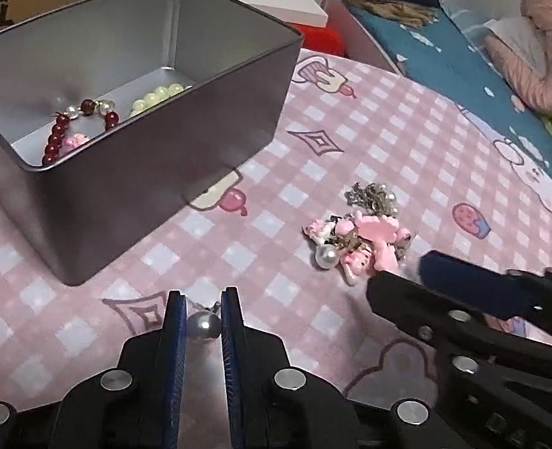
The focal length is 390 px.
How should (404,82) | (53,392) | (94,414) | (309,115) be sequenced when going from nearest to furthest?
(94,414), (53,392), (309,115), (404,82)

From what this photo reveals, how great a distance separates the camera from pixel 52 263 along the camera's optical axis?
0.13m

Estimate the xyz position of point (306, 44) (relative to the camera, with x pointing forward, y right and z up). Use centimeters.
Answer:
(117.1, 11.6, 57.0)

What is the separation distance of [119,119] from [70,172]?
0.12m

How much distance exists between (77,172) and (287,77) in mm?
120

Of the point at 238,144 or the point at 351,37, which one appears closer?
the point at 238,144

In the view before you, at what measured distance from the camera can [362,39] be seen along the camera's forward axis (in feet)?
3.84

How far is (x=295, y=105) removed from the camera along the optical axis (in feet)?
0.82

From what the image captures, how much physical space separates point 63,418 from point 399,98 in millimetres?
305

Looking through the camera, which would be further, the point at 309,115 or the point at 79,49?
the point at 309,115

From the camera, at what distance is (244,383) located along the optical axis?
0.264 feet

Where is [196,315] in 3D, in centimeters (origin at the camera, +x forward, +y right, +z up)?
(12.4, -2.5, -3.0)

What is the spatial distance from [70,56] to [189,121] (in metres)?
0.09

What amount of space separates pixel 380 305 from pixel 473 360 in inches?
2.51

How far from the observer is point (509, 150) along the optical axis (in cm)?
30.6

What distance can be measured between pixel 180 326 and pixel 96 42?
161 mm

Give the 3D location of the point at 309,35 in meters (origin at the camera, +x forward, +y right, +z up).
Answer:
(1.149, 0.127, 0.592)

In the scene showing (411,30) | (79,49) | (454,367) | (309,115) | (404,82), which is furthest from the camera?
(411,30)

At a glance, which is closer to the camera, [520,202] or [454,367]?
[454,367]

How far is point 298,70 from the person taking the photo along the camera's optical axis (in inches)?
10.96

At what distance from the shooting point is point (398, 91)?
302 mm

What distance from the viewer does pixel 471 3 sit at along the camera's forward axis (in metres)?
1.48

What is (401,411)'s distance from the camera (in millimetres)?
72
